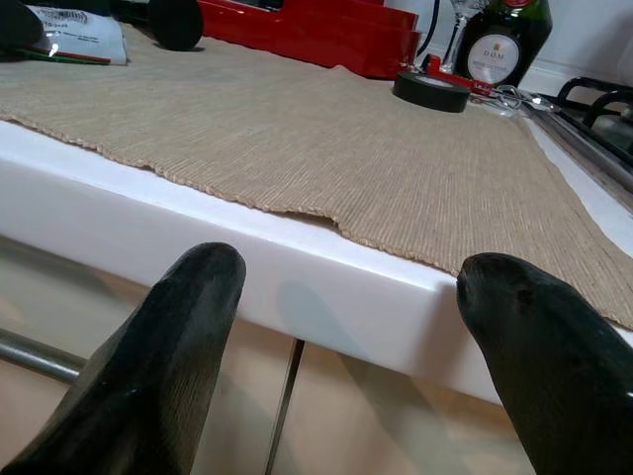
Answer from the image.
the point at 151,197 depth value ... 5.0 in
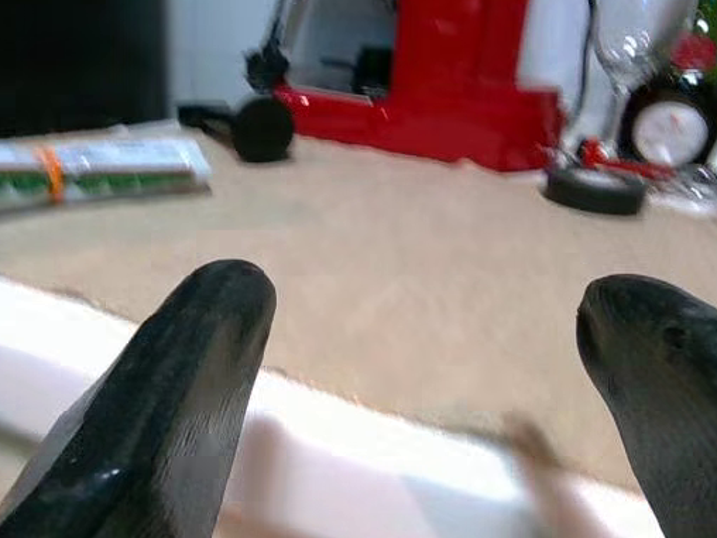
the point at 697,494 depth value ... 2.8 in
